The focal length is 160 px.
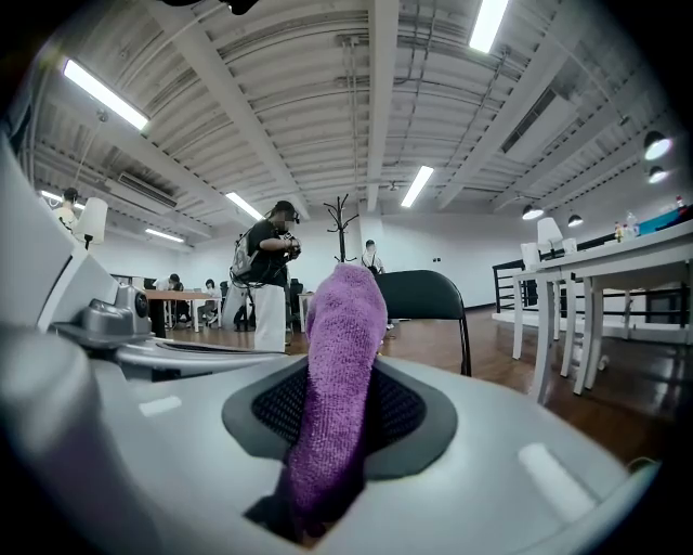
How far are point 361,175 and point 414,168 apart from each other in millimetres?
1038

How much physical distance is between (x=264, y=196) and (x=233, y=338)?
9.151ft

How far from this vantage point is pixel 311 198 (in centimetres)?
349.2

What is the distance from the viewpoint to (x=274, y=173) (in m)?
2.301

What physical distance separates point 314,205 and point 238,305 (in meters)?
3.274

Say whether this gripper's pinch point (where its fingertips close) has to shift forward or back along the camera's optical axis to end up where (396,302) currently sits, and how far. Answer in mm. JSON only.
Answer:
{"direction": "forward", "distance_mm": 440}

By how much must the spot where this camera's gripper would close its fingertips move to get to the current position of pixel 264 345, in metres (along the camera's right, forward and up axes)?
(-0.605, 1.016, -0.495)

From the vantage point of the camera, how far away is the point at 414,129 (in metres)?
1.834

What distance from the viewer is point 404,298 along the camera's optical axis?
1.775 feet

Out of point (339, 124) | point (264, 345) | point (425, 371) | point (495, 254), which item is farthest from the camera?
point (495, 254)

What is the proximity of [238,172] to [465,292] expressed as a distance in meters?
5.385

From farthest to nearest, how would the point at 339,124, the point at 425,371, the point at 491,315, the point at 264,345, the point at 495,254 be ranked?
the point at 495,254 → the point at 491,315 → the point at 339,124 → the point at 264,345 → the point at 425,371

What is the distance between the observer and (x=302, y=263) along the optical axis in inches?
148.60

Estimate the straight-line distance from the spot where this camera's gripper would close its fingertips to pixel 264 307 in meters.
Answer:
1.224

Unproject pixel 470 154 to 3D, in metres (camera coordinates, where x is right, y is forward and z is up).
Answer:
(2.230, 2.067, 2.115)

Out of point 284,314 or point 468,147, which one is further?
point 468,147

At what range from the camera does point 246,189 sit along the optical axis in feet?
8.990

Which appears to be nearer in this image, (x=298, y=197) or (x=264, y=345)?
(x=264, y=345)

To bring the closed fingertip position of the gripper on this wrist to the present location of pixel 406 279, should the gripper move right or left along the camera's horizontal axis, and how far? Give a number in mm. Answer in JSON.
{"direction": "right", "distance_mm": 235}

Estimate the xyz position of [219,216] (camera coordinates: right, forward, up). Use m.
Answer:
(-3.217, 3.462, 1.482)

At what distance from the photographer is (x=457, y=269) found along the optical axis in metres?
3.464

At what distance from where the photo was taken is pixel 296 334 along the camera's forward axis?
2725 mm

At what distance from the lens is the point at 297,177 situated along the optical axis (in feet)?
8.948

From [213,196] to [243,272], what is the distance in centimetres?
269.8

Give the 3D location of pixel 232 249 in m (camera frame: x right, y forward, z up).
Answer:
(-2.847, 3.645, 0.610)

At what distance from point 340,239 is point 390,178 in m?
2.293

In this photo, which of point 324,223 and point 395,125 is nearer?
point 395,125
